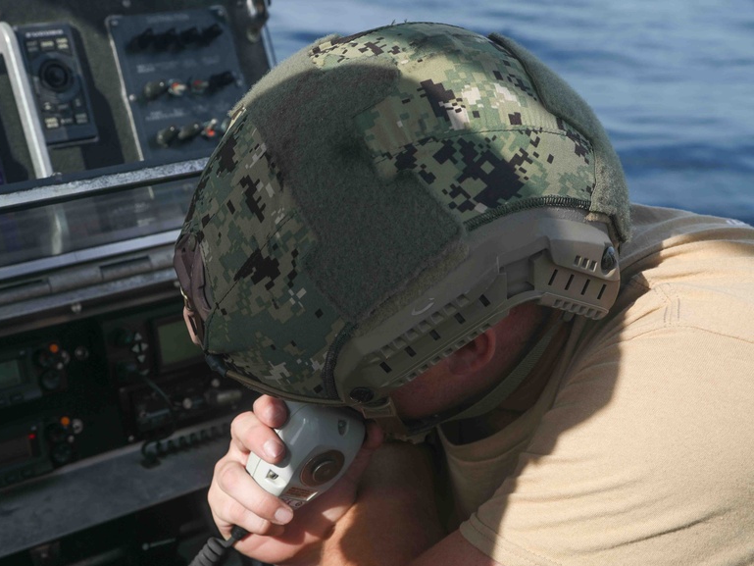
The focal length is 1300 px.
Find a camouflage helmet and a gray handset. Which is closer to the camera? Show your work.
Camouflage helmet: pixel (395, 211), depth ≈ 68.5 cm
Gray handset: pixel (310, 452), depth ≈ 83.3 cm
Compare the depths: 68.5 < 83.3
Closer: camouflage helmet
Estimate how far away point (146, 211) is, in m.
1.06
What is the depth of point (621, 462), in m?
0.68
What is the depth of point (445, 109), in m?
0.70
